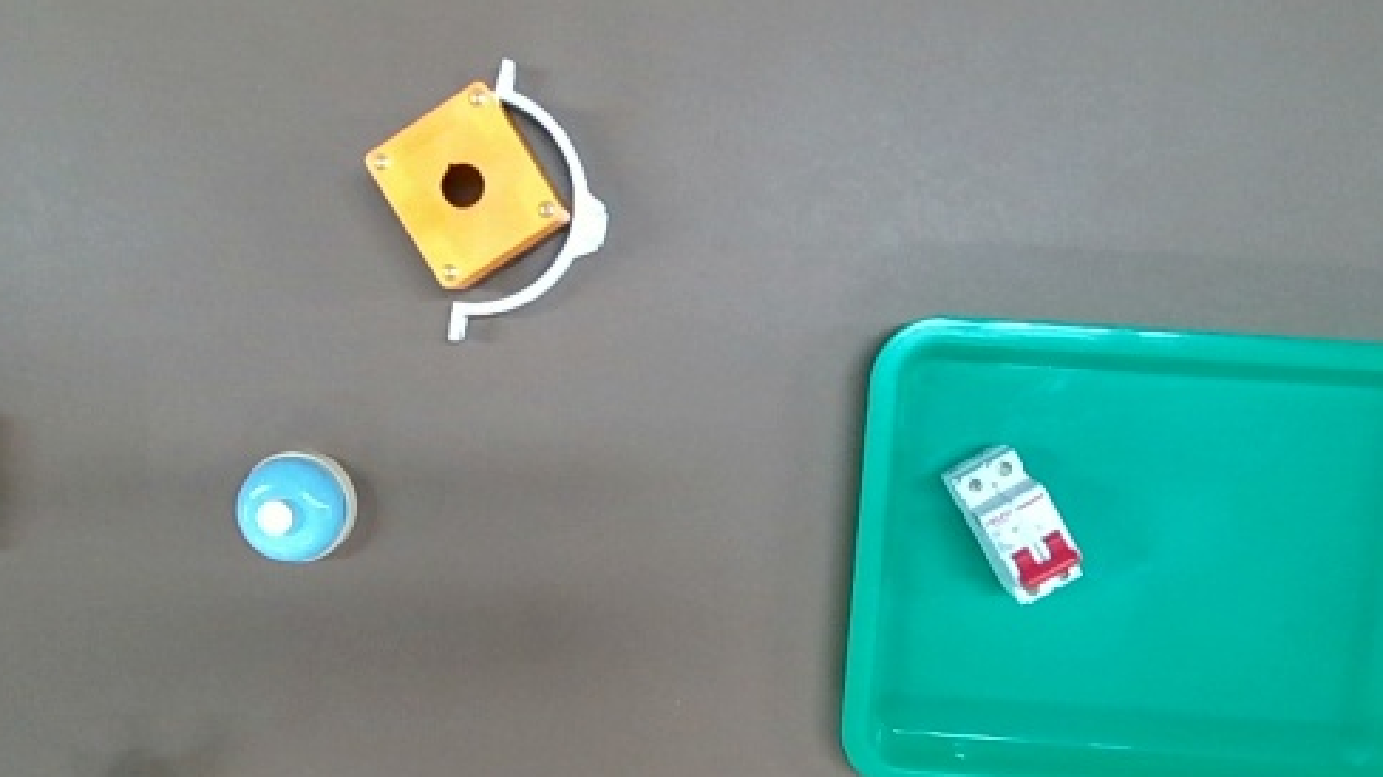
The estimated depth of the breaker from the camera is 55.3 cm.
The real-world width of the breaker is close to 4.3 cm.
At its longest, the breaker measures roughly 7.8 cm.
